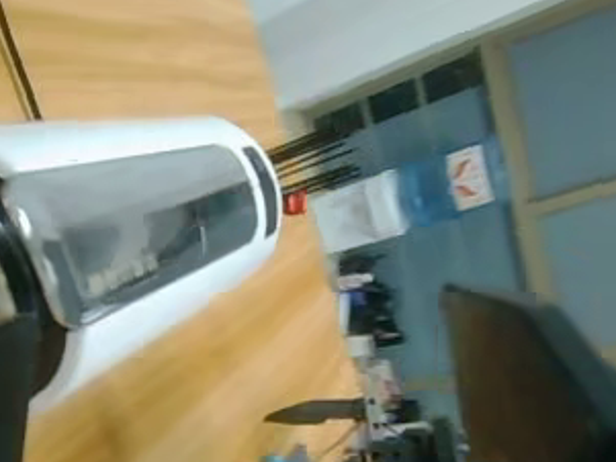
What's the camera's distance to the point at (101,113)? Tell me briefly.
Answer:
Approximately 59.9 centimeters.
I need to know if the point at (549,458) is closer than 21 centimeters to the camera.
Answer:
yes
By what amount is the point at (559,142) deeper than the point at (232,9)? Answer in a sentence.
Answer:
The point at (559,142) sits 112.4 centimeters further back.
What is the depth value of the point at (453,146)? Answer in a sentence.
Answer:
The camera is 222.0 centimeters from the point at (453,146).
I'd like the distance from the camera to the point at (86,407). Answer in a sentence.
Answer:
The camera is 45.9 centimeters from the point at (86,407).
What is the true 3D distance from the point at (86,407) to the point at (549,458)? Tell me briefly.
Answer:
Roughly 44.0 centimeters in a straight line.
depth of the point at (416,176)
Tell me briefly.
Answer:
About 225.7 centimeters.
